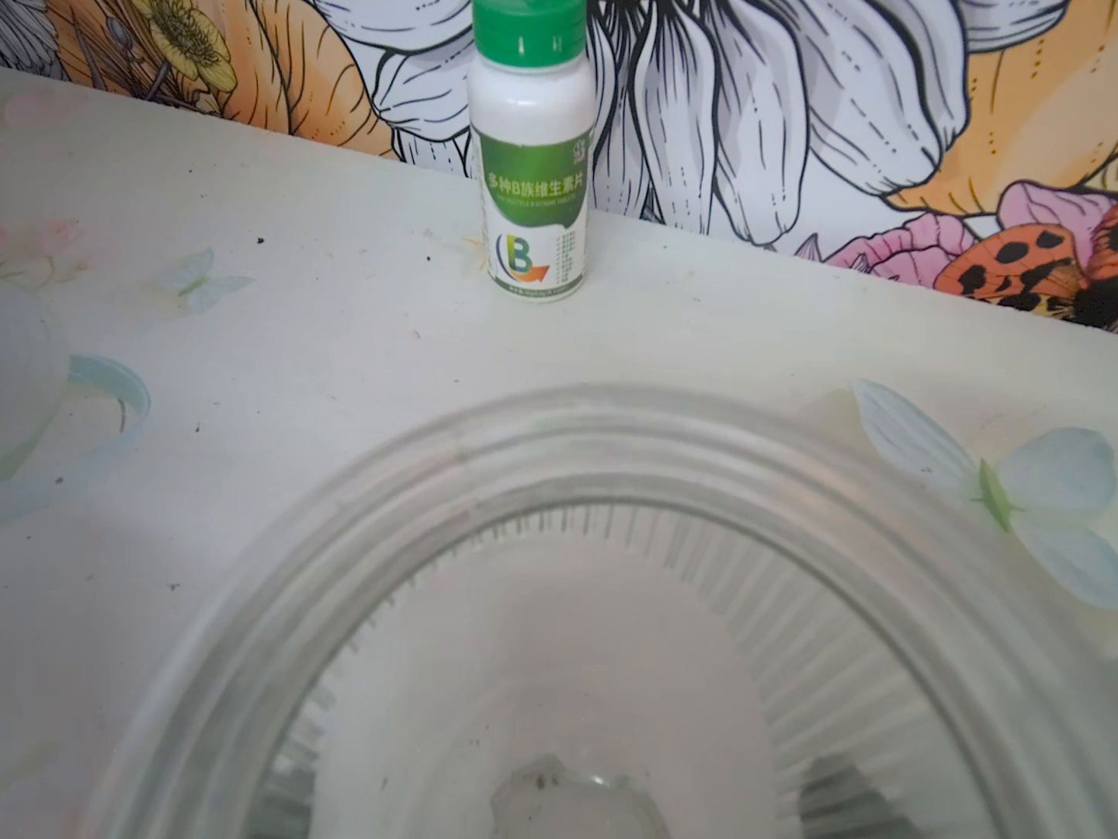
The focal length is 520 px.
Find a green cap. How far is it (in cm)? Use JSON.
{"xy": [528, 27], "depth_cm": 17.4}
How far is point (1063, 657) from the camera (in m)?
0.177
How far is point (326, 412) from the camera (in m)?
0.222
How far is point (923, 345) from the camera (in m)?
0.245
